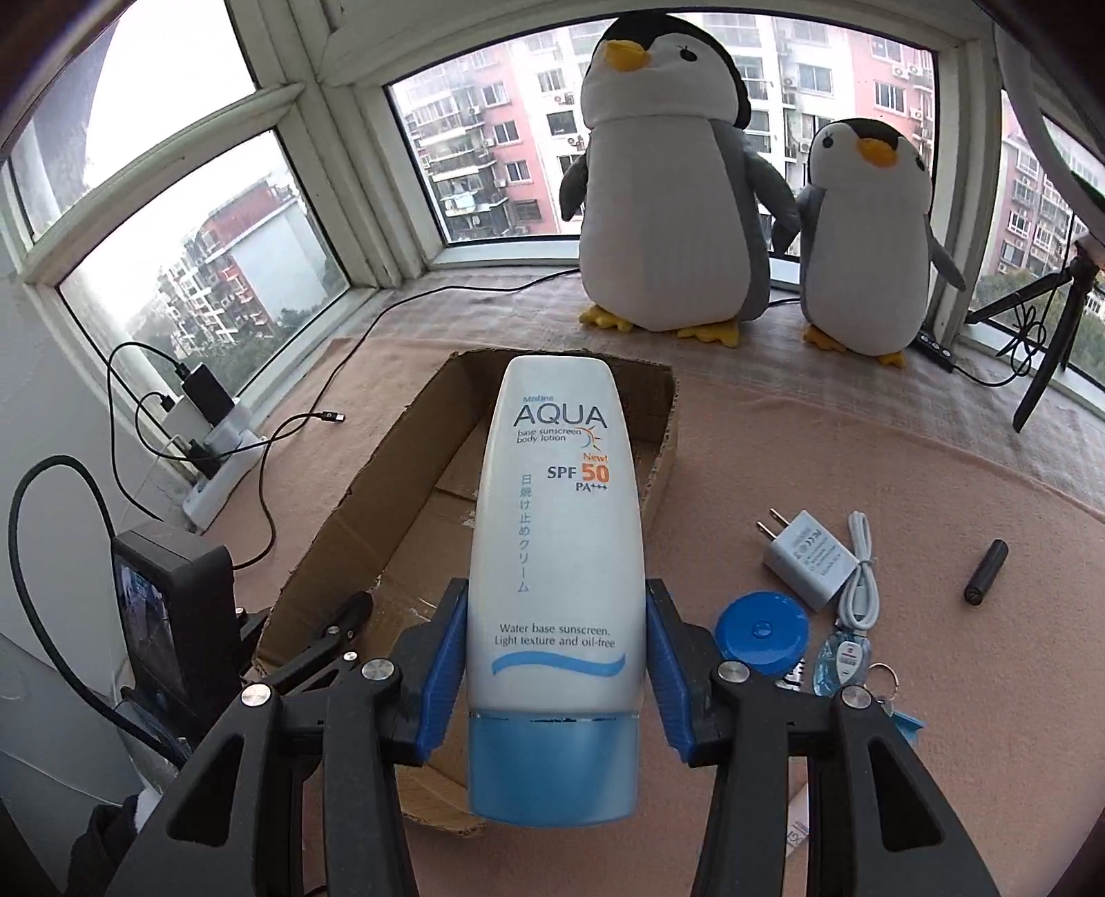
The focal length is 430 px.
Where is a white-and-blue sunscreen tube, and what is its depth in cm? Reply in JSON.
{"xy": [558, 555], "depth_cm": 10.1}
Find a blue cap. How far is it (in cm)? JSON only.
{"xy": [761, 631], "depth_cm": 18.5}
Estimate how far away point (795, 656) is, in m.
0.169
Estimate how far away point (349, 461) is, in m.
0.351
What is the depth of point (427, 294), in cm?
50.4
